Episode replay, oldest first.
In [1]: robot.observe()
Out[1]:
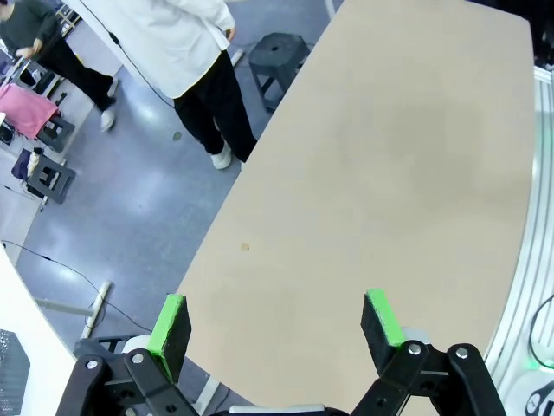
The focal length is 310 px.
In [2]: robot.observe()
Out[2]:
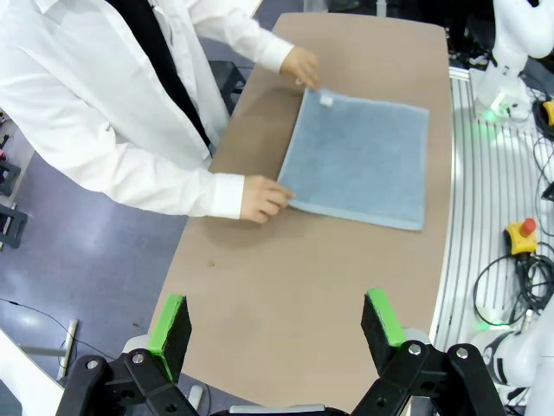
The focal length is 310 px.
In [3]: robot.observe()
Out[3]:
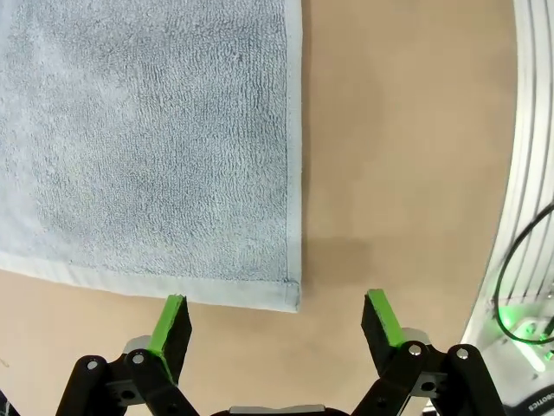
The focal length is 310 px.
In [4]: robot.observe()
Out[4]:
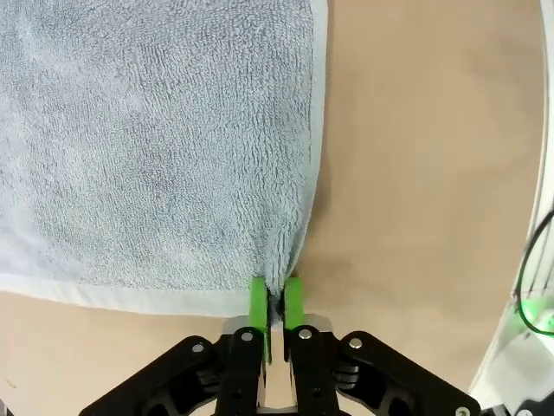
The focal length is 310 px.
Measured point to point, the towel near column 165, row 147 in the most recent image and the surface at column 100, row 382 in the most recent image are 20.6 cm apart.
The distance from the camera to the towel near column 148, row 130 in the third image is 15.0 cm.
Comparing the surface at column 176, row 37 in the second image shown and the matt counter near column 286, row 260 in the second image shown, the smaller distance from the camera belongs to the surface at column 176, row 37 in the second image shown.
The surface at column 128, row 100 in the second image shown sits 50.1 cm from the camera.
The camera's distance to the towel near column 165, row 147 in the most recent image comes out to 13.5 cm.
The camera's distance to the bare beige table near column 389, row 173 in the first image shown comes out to 58.1 cm.
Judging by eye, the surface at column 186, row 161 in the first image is 201.7 cm from the camera.
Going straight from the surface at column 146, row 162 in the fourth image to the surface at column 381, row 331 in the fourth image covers 15.3 cm.
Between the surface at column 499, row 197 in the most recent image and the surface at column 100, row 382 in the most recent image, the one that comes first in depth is the surface at column 499, row 197 in the most recent image.
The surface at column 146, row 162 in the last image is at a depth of 13.8 cm.
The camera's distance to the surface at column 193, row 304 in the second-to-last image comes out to 18.6 cm.
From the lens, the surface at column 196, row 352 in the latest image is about 9.7 cm away.
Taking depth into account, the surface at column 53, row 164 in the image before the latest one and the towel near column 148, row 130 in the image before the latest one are 7.4 cm apart.
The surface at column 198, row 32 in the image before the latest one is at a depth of 13.1 cm.
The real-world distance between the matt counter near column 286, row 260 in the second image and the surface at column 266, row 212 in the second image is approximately 12.0 cm.
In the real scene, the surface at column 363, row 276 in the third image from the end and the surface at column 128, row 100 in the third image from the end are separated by 56.7 cm, point to point.
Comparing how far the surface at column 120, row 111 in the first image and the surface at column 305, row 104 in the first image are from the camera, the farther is the surface at column 120, row 111 in the first image.
